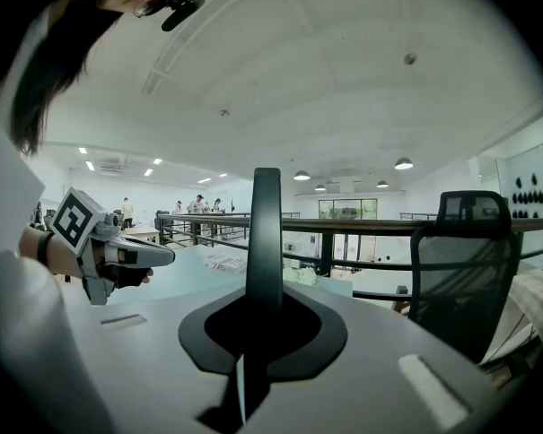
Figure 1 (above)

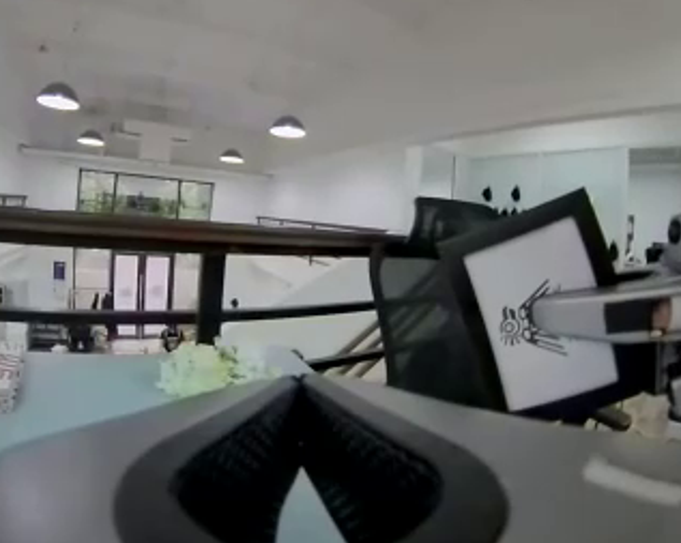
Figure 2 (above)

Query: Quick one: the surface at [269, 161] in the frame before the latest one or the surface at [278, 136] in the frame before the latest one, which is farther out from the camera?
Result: Farther: the surface at [269, 161] in the frame before the latest one
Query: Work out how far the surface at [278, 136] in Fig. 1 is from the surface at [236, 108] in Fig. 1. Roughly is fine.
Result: roughly 1.5 m
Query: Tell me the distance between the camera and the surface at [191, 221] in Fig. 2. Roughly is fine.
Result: Roughly 0.7 m from the viewpoint.
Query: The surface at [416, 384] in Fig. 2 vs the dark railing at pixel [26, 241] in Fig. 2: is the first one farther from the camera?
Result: yes
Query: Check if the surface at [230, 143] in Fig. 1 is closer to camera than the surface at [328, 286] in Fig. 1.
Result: no
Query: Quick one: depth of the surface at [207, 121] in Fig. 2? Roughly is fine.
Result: I'd estimate 5.3 m.
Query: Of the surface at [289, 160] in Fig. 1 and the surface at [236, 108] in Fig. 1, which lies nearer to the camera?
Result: Going with the surface at [236, 108] in Fig. 1.
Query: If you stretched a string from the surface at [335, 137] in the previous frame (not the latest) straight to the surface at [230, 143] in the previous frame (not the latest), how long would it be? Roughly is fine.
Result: Approximately 3.0 m.
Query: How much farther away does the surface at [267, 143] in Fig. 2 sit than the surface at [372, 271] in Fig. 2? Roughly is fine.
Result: Around 4.8 m deeper.
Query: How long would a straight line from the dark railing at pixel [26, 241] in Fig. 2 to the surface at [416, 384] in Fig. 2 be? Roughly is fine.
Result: It comes to 1.0 m.
